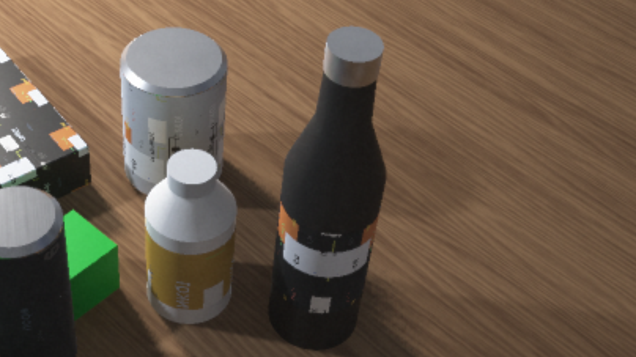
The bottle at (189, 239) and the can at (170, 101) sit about 108 millimetres from each other.
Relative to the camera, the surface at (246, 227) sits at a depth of 751 millimetres.
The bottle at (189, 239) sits 627 millimetres from the camera.
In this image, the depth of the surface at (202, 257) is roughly 640 millimetres.
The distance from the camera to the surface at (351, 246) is 613 millimetres.
